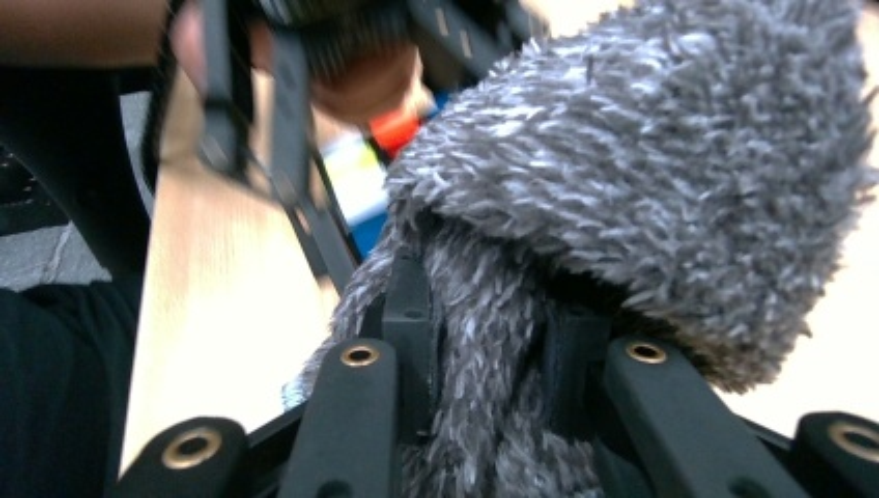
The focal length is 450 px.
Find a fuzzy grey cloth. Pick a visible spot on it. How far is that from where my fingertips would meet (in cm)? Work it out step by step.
Where the fingertips would meet: at (474, 275), depth ≈ 11.2 cm
Fuzzy grey cloth: at (643, 187), depth ≈ 6.6 cm
Forward = object depth - fingertip depth = 6.6 - 11.2 = -4.6 cm
Right of the fingertips ≈ 2.1 cm
Down from the fingertips ≈ -1.5 cm
Distance = √(forward² + right² + down²) = √((-4.6)² + 2.1² + (-1.5)²) = 5.3 cm
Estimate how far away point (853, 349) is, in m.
0.196
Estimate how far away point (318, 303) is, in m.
0.218
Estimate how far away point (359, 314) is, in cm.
9.1
